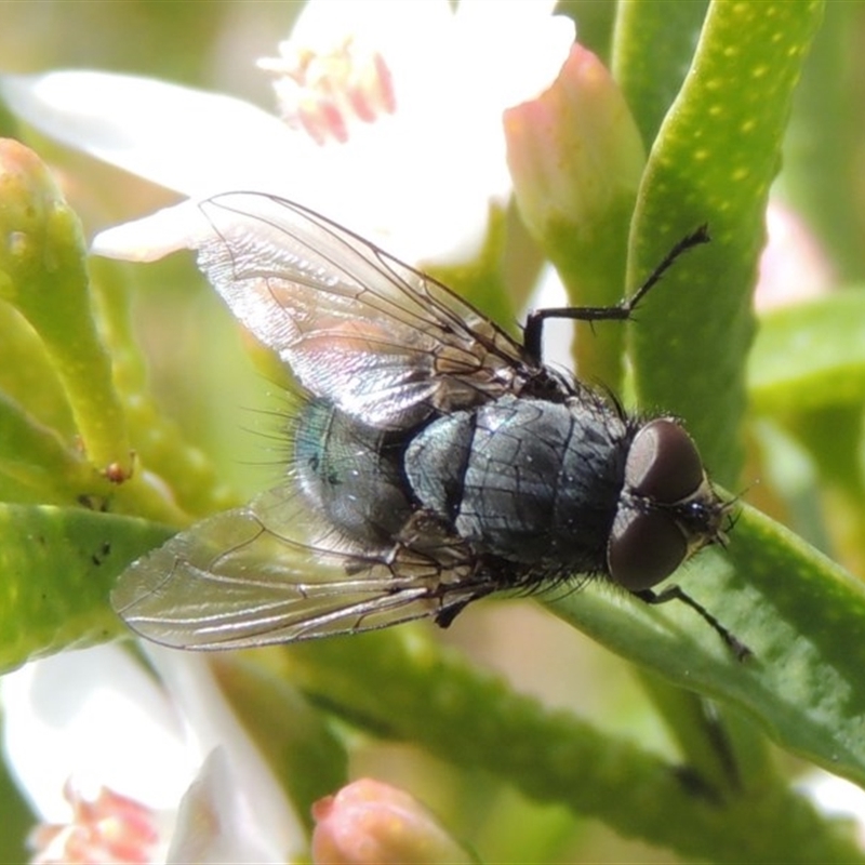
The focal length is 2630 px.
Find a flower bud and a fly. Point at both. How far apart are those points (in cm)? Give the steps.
Flower bud: pixel (574, 152), depth: about 4.3 cm
Fly: pixel (414, 456), depth: about 4.6 cm
Difference across the image: about 0.6 cm
Depth difference = 4.6 - 4.3 = 0.3 cm
Total distance = sqrt(difference across the image^2 + depth difference^2) = sqrt(0.6^2 + 0.3^2) = 0.7 cm
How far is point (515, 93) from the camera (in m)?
0.04
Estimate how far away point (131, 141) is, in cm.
4.7
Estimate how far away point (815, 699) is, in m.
0.04
